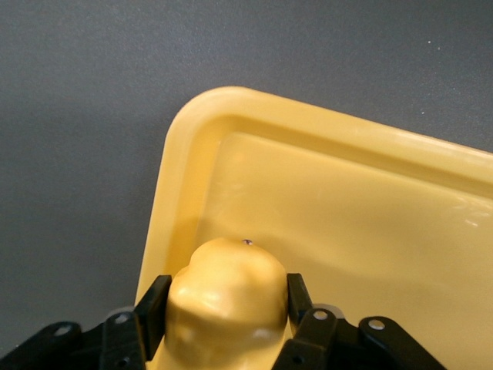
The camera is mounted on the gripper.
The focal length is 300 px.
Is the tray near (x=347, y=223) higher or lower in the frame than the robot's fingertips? higher
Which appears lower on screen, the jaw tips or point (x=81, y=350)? point (x=81, y=350)
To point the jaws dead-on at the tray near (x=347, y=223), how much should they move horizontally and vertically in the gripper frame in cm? right by 7.2 cm and up by 3.8 cm
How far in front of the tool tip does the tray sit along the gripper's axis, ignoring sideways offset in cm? 2.7 cm
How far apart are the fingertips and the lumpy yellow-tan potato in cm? 4.1 cm
